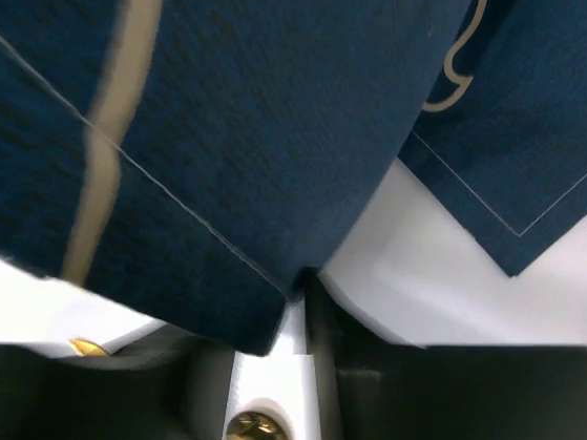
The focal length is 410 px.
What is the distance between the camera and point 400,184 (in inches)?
10.36

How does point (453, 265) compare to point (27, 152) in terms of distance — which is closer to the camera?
point (27, 152)

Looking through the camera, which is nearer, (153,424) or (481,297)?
(153,424)

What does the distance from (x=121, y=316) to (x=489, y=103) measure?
0.951ft

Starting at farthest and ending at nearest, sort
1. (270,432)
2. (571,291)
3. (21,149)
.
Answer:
(270,432) → (571,291) → (21,149)

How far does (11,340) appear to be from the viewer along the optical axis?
0.318m

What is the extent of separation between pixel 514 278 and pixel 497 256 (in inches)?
0.63

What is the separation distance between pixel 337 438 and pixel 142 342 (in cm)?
4.2

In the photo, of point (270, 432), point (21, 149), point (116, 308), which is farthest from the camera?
point (116, 308)

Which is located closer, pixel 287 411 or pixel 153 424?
pixel 153 424

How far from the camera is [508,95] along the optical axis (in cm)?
25.3

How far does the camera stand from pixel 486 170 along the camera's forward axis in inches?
9.94

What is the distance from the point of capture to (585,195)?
9.38 inches

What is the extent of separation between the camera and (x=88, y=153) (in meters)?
0.056

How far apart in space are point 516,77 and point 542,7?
0.040 meters

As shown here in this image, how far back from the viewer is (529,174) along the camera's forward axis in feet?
0.809

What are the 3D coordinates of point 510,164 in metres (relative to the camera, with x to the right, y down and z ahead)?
(0.132, -0.034, 0.250)

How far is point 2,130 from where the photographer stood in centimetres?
4.7

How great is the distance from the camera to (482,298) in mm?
247

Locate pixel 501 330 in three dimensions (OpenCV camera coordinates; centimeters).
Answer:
(12.4, 6.6, 24.3)

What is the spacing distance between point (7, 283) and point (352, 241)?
27.4 cm

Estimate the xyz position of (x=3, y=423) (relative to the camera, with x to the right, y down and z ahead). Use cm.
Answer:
(-2.5, 1.8, 3.5)

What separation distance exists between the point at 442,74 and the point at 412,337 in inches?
6.59
